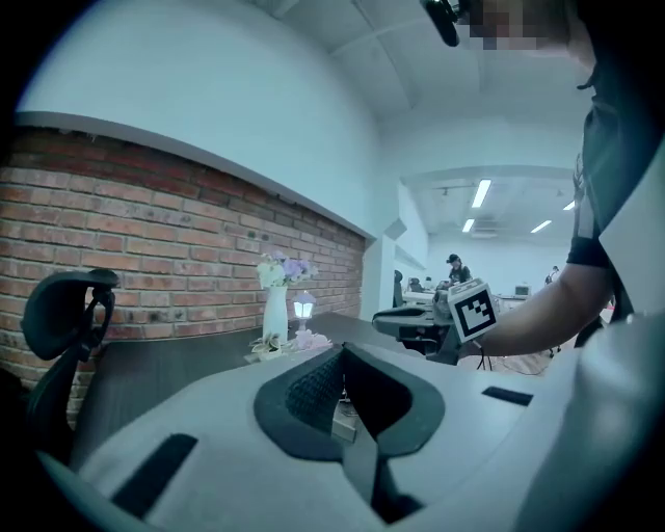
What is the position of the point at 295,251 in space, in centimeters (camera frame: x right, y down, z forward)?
(-23.2, -8.4, 89.6)

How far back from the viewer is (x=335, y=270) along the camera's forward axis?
1.207m

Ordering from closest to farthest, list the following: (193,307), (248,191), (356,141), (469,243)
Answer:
(193,307) < (248,191) < (356,141) < (469,243)

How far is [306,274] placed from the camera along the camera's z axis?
1.922ft

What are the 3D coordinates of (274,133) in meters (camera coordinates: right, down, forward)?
(-0.279, -0.612, 0.568)

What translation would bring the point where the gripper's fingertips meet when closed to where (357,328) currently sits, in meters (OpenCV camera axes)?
(0.116, 0.294, 0.723)

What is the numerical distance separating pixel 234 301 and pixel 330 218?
2.522 ft

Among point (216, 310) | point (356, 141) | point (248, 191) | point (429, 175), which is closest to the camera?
point (216, 310)

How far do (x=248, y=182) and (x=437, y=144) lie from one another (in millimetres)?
1828

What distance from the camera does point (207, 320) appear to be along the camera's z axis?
0.517 m

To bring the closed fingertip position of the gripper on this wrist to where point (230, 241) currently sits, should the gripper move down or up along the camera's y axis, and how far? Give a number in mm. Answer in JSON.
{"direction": "up", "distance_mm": 160}

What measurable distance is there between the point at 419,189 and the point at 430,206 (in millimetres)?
904

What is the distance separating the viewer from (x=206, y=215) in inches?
20.00

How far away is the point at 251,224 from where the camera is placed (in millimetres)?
674

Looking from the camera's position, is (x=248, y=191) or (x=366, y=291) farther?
(x=366, y=291)

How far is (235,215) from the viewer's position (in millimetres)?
607

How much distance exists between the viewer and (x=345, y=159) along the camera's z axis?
40.59 inches

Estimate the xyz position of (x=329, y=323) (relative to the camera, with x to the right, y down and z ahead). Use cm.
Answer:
(-3.3, 33.7, 88.8)

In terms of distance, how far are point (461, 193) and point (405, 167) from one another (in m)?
2.478

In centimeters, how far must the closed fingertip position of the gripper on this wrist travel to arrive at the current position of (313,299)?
38.7

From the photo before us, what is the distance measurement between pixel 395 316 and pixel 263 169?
0.700 metres

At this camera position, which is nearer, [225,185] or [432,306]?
[432,306]

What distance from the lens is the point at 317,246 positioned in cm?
104.0

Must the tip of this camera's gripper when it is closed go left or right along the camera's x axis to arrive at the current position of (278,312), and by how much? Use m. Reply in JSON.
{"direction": "left", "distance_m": 0.209}

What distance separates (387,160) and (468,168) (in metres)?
0.866

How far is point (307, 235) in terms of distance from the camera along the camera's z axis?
0.961 metres

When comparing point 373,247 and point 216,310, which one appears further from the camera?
point 373,247
